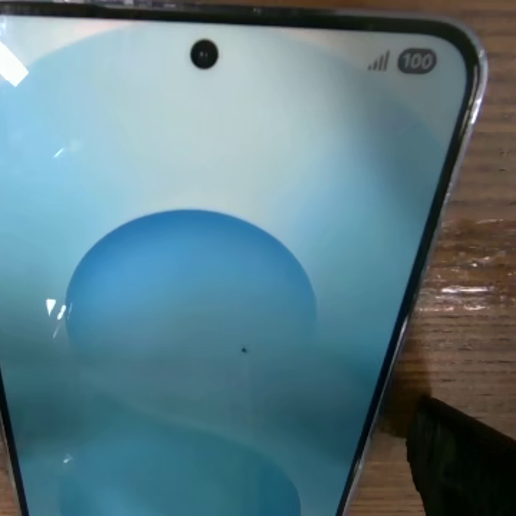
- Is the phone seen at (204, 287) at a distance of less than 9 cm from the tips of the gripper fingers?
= Yes
